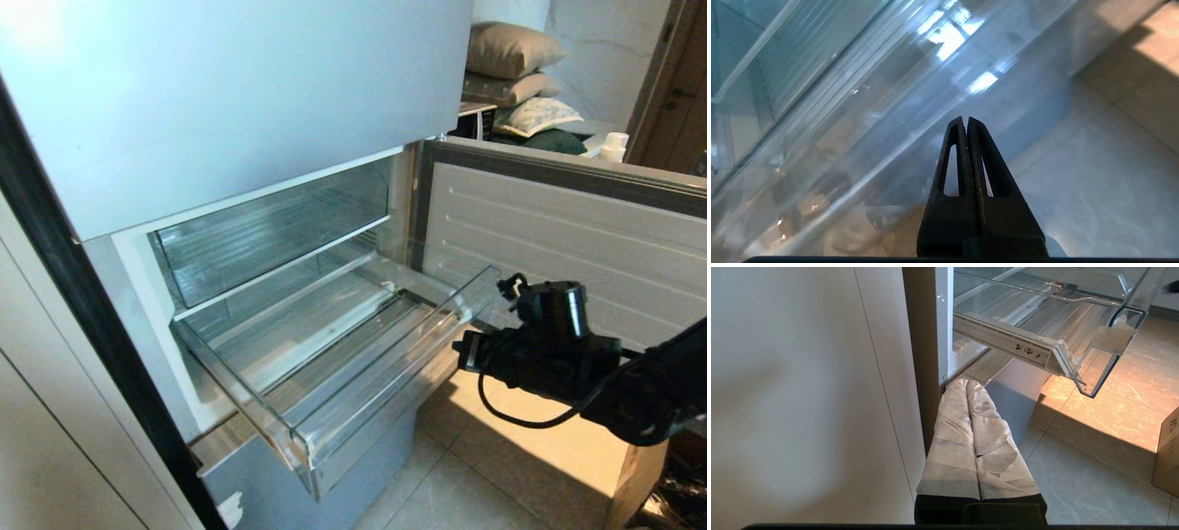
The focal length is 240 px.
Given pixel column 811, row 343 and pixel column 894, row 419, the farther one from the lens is pixel column 894, row 419.
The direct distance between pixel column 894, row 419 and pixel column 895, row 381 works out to 3 inches.
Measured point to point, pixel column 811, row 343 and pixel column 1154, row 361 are 89 inches apart.
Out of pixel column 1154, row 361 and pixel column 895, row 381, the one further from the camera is pixel column 1154, row 361.
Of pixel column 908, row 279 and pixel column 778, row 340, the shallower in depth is pixel column 778, row 340.
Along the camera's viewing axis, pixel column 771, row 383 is 9 inches out.
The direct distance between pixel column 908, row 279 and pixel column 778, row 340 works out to 7 inches.
